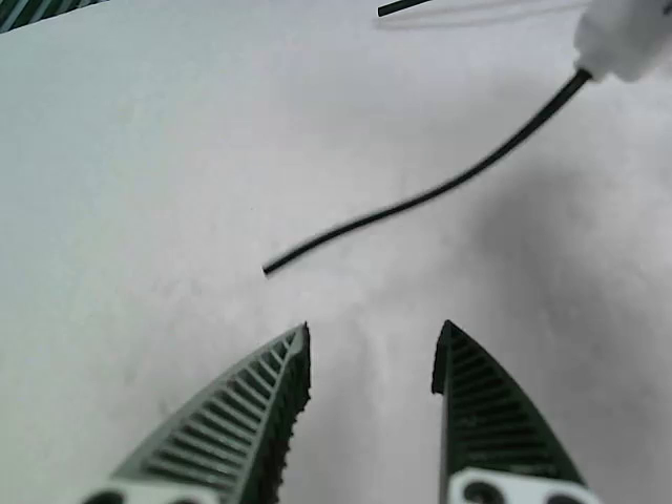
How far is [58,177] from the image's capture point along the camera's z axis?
251mm

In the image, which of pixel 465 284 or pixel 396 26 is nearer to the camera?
pixel 465 284

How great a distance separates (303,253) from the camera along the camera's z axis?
0.19 meters

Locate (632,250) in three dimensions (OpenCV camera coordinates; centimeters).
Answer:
(10.2, 0.1, 15.9)

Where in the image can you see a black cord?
(420,201)

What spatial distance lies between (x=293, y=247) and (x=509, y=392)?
112 mm

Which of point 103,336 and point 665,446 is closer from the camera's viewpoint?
point 665,446

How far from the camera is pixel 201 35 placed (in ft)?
0.88

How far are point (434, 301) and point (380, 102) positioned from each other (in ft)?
0.31

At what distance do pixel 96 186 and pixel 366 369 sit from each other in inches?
6.55

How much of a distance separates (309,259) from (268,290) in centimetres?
2.0

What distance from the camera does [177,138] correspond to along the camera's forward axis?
0.24 m

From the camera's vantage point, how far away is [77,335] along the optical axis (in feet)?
0.66

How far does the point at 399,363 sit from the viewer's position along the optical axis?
0.16 meters

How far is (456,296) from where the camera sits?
0.550 ft

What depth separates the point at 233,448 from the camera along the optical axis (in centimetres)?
8.3

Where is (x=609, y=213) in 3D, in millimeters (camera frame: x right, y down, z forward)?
(99, -11, 167)

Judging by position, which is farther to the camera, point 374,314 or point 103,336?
point 103,336
